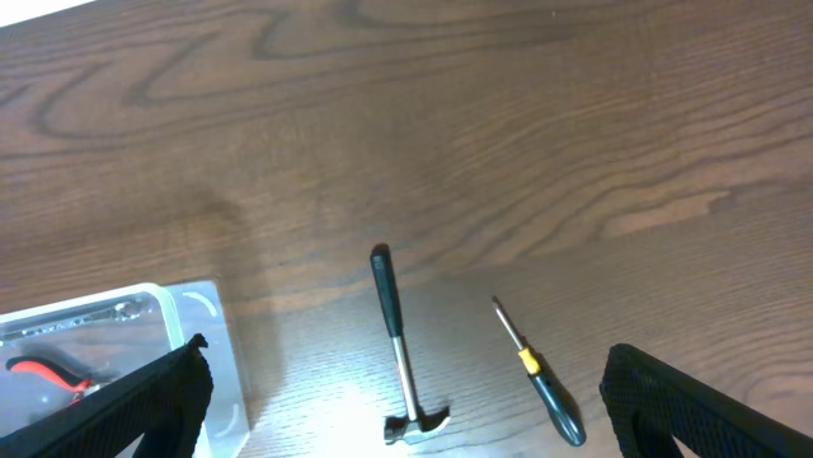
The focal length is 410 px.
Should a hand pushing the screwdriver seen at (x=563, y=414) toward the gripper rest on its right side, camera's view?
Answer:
yes
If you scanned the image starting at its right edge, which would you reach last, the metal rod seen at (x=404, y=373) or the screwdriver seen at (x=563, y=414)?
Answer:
the metal rod
